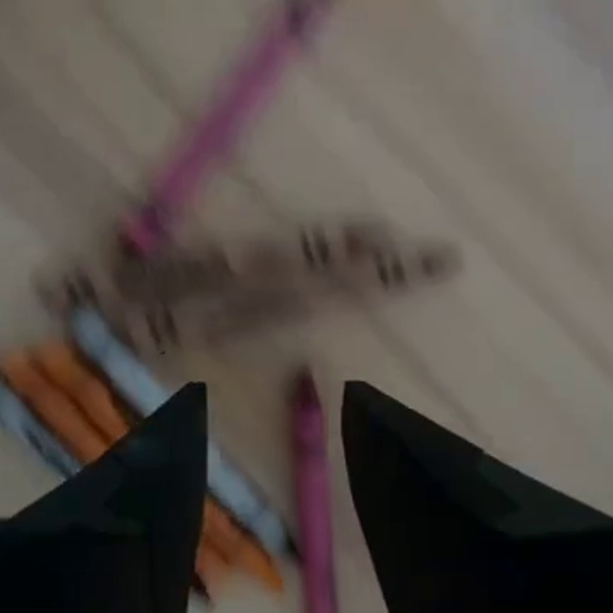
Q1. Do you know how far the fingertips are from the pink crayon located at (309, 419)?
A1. Close to 0.042 meters.

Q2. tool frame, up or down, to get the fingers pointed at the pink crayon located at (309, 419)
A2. It's down.

